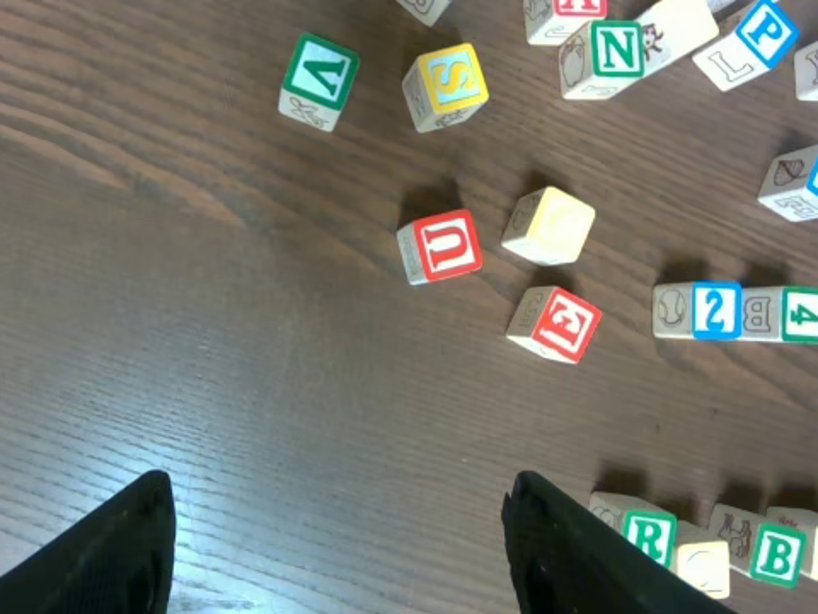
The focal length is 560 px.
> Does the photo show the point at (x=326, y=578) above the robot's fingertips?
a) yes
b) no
b
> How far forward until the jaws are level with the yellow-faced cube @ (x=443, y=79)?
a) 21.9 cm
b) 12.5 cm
a
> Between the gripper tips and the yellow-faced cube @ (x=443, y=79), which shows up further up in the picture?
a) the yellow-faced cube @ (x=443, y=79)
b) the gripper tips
a
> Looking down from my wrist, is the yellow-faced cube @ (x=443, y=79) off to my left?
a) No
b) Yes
a
